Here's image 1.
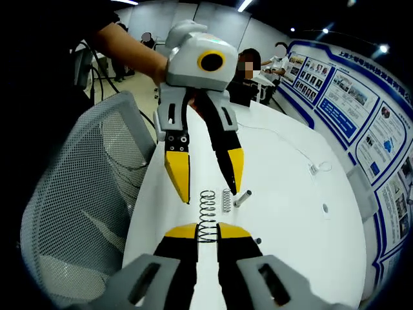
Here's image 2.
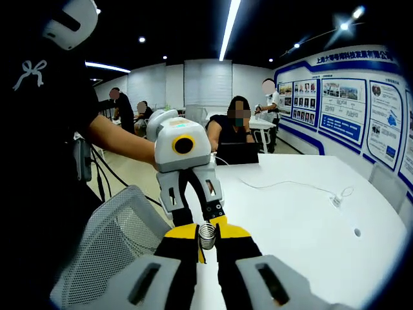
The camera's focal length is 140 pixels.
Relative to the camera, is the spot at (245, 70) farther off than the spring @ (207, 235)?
yes

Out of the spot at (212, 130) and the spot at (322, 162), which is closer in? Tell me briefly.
The spot at (322, 162).

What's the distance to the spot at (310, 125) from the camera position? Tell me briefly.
It's about 238.7 cm away.

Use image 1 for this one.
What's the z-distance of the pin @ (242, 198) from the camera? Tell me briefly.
Looks like 25.6 cm.

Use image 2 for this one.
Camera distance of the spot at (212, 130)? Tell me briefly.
Roughly 107.1 cm.

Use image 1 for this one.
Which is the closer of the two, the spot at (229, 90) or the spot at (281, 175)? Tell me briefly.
The spot at (281, 175) is closer to the camera.

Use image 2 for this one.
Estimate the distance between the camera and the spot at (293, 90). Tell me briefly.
The depth is 281.7 cm.

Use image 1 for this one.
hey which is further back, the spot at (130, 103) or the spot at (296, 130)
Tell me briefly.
That would be the spot at (296, 130).

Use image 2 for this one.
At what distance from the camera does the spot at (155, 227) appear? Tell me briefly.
That's 28.5 cm.

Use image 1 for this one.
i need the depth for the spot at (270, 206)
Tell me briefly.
Around 30.4 cm.

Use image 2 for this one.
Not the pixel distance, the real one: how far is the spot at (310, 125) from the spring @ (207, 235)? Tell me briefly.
About 336.4 cm apart.

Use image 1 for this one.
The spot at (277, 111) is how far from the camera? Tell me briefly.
Estimated at 79.6 cm.

